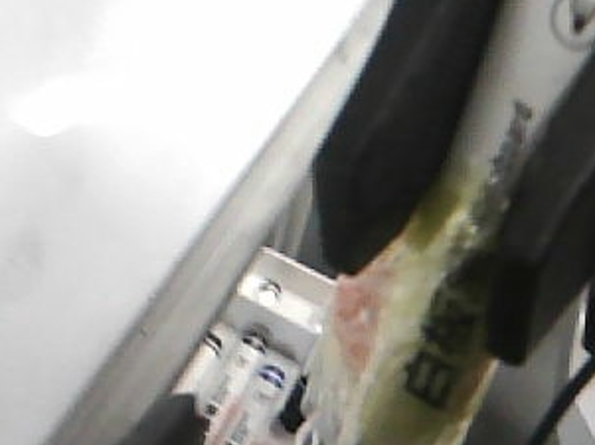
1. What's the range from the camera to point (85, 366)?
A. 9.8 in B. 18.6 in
A
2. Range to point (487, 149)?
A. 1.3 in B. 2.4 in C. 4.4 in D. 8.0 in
C
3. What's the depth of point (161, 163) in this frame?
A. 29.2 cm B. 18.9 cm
A
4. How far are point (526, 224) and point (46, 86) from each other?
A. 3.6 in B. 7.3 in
B
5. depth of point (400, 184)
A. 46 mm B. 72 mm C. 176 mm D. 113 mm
D
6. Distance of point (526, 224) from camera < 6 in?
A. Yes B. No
A
